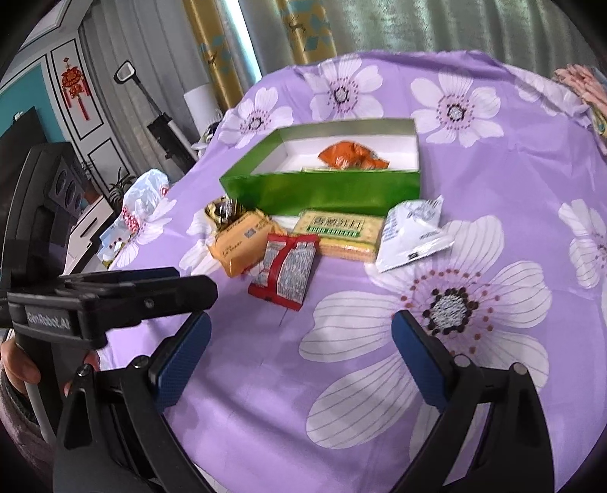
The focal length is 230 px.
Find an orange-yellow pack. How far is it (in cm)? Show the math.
Location: (242, 238)
Endpoints: (219, 263), (272, 220)
Size in the image = √((272 − 219)² + (263 − 220)²) = 68 px
Real size ≈ 8.2 cm
Depth = focal length × real size ÷ size in the image = 230 × 8.2 ÷ 68 = 27.7 cm
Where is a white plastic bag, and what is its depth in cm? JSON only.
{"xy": [140, 206], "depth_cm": 69.1}
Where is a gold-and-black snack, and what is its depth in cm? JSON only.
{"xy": [222, 211], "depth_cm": 29.0}
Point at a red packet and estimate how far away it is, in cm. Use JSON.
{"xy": [286, 269], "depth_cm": 22.5}
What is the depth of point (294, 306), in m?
0.21
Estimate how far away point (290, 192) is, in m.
0.28
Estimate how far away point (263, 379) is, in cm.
16.7
